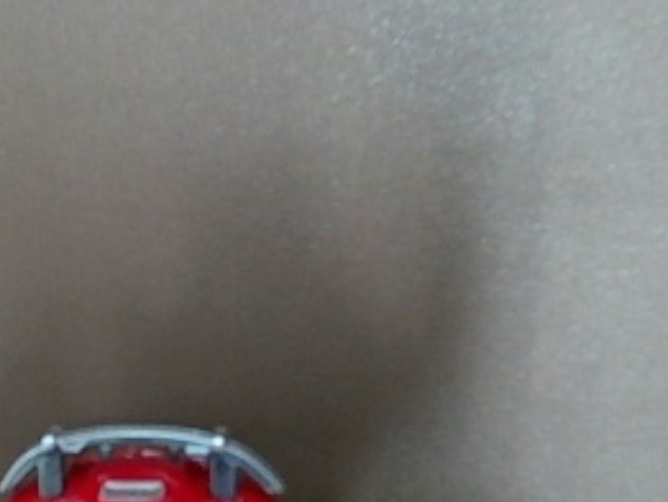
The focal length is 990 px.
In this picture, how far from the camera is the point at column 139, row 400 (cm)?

The camera is 14.2 cm from the point at column 139, row 400.

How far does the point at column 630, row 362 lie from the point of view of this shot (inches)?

It's about 5.7 in away.

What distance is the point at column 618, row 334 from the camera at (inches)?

5.7 in or so.

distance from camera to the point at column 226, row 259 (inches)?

The camera is 5.6 in from the point at column 226, row 259.

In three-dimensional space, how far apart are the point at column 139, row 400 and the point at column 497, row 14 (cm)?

roughly 7.3 cm

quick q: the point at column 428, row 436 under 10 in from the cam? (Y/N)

Y

